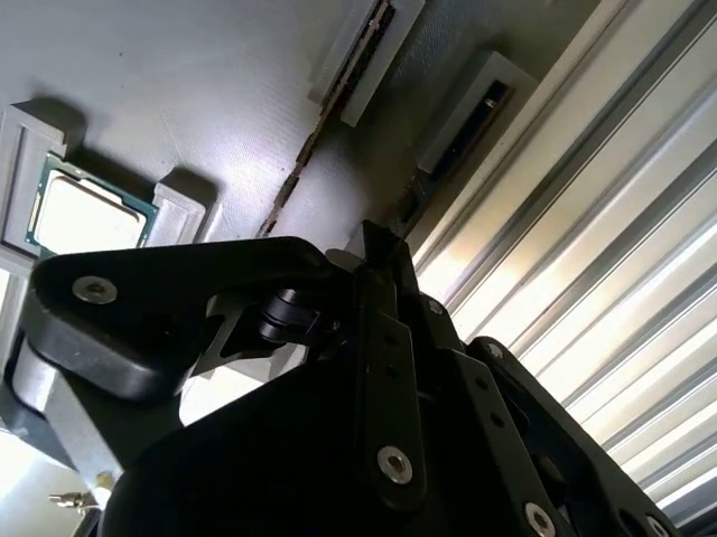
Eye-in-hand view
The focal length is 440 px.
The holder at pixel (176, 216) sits 148 millimetres from the camera.
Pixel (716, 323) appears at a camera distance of 183 millimetres.
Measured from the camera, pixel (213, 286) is 89 millimetres away.
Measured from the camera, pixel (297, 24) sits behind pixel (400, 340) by 37 millimetres.
